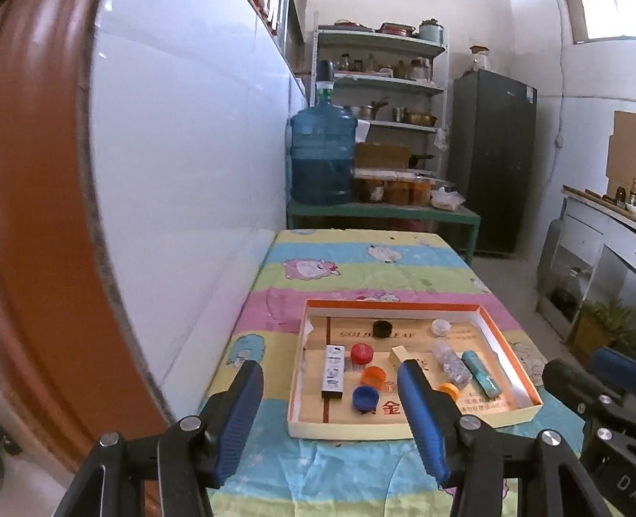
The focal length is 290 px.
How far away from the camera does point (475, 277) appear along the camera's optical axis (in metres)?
0.609

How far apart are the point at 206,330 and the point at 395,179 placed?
3.326ft

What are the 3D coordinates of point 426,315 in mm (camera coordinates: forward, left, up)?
(450, -179, -92)

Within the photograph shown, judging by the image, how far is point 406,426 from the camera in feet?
0.789

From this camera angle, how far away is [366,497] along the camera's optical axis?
196 mm

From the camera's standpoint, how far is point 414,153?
7.340 ft

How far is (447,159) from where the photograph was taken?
2.078m

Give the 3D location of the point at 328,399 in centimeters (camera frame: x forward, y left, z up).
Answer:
(30.9, -1.1, -16.2)

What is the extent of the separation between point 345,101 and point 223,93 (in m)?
2.094

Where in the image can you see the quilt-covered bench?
(335, 503)

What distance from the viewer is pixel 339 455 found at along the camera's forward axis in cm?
23.9

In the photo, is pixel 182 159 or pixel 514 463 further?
pixel 182 159

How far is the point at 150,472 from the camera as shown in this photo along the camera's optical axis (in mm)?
58

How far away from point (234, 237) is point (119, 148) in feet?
1.011

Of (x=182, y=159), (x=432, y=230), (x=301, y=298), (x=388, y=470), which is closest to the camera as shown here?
(x=388, y=470)

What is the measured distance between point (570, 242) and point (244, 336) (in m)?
1.583

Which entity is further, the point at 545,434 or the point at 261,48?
the point at 261,48

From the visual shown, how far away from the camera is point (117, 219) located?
17.9 cm
